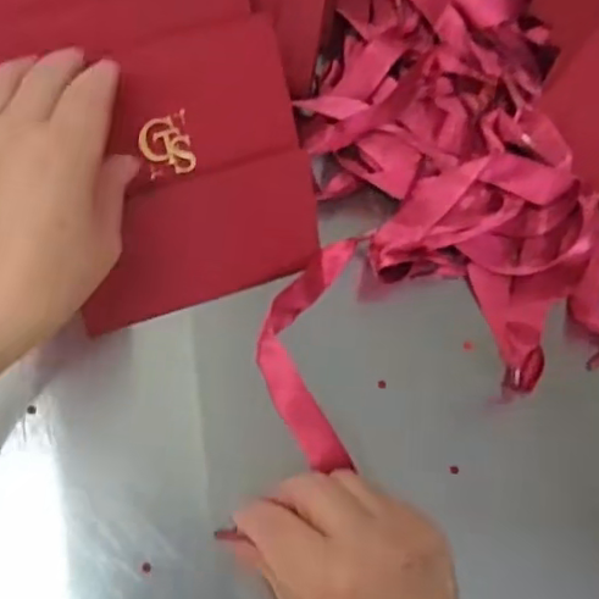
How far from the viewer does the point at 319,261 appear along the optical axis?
416 millimetres

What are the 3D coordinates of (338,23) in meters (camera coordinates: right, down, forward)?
(0.020, -0.173, 0.464)

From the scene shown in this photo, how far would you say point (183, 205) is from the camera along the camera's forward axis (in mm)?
382

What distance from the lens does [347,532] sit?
0.324 meters

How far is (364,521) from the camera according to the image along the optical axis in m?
0.329

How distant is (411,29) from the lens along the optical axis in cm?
46.7

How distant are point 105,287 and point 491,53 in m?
0.269

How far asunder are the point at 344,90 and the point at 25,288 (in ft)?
0.839

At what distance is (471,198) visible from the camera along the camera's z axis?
1.401 feet

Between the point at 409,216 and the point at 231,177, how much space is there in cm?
10.4

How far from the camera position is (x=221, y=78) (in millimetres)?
372

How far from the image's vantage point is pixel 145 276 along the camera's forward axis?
38.3cm

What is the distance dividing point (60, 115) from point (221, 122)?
0.110 meters

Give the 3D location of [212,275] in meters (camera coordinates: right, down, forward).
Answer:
(-0.050, -0.014, 0.392)

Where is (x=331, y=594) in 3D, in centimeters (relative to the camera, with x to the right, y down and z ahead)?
(1.1, 12.4, 30.7)

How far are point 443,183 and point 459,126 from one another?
0.044 metres

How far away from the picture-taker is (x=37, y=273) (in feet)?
0.888
